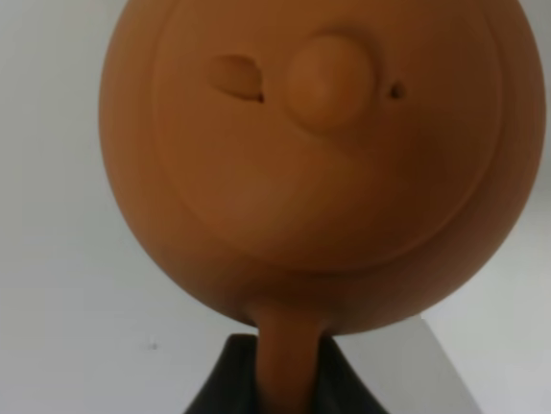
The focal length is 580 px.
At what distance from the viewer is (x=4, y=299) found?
0.293 meters

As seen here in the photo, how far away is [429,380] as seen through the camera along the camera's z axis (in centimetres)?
31.6

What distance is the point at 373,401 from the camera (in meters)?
0.092

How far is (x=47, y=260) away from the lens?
29.1cm

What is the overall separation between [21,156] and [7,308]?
79 millimetres

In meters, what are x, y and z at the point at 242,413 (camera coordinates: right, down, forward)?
(-0.005, 0.032, 0.089)

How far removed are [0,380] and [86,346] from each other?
0.049 metres

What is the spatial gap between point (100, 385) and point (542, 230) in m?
0.230

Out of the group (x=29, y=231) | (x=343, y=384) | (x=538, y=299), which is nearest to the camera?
(x=343, y=384)

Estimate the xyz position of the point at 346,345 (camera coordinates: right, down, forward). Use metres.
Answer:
(0.042, 0.083, 0.349)

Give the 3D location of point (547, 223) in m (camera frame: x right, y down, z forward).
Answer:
(0.092, 0.006, 0.200)

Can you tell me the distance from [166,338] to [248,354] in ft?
0.689

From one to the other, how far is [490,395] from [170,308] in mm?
164

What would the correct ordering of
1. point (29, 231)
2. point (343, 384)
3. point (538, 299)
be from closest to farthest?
point (343, 384) → point (538, 299) → point (29, 231)

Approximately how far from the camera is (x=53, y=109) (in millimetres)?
274

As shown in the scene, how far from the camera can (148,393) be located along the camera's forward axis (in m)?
0.312

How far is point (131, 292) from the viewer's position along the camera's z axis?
0.983ft

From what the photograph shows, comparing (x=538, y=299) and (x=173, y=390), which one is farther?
(x=173, y=390)

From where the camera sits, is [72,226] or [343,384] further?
[72,226]

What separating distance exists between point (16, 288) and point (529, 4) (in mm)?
256

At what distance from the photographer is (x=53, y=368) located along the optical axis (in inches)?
11.98

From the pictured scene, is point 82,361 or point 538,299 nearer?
point 538,299

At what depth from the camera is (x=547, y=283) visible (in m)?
0.215
